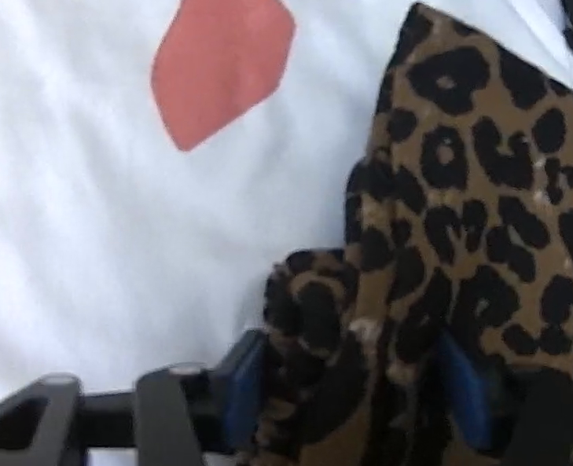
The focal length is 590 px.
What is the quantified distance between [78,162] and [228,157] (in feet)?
0.15

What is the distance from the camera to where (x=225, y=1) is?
19.0cm

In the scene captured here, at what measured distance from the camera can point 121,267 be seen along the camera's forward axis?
151 mm

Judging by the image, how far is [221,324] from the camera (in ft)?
0.52

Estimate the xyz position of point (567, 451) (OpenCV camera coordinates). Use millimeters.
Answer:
(38, 31, 70)

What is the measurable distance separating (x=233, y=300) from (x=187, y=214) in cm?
2.7

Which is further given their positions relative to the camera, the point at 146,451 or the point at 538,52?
the point at 538,52

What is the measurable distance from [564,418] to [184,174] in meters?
0.12

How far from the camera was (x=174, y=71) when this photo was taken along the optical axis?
175 millimetres

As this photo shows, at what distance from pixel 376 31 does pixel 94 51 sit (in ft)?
0.35

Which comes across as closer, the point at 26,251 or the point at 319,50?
the point at 26,251

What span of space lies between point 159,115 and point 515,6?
0.19 metres

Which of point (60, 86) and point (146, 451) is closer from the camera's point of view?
point (146, 451)

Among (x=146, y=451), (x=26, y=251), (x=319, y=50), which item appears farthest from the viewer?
(x=319, y=50)

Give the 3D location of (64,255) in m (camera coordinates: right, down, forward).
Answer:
(-0.059, 0.006, 0.145)

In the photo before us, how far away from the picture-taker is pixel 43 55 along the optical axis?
0.521 feet

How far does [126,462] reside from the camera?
132mm

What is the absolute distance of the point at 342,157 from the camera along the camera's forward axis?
7.52 inches

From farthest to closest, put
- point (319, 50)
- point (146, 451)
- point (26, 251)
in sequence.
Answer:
point (319, 50), point (26, 251), point (146, 451)

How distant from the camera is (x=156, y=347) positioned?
0.488ft

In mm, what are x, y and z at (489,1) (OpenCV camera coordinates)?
(92, -107, 241)

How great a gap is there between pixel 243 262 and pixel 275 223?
0.02m

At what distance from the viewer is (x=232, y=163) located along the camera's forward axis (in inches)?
6.85
